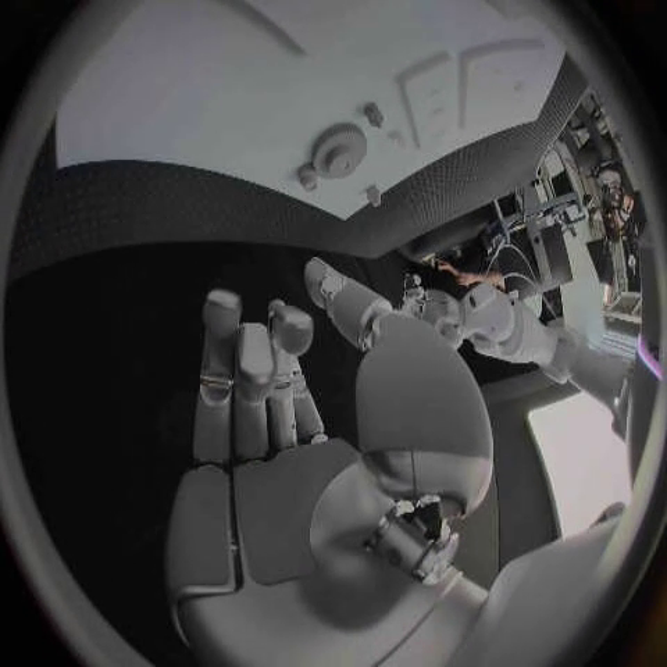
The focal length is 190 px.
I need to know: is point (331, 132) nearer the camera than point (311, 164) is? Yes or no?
Yes.
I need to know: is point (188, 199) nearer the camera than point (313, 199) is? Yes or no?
Yes.
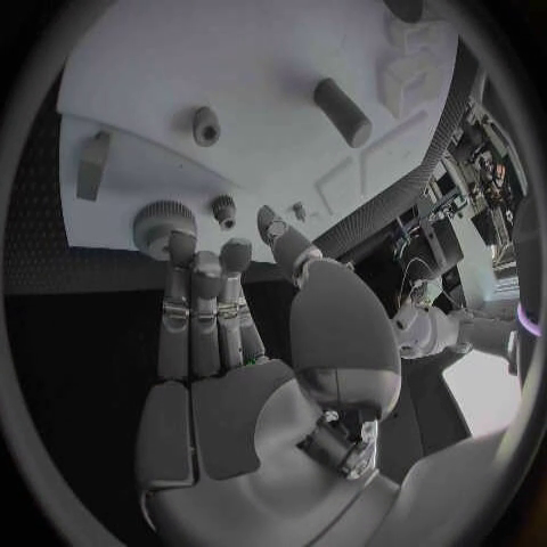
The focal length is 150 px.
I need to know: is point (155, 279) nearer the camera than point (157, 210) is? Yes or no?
No.
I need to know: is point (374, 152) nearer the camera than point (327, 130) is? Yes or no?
No.
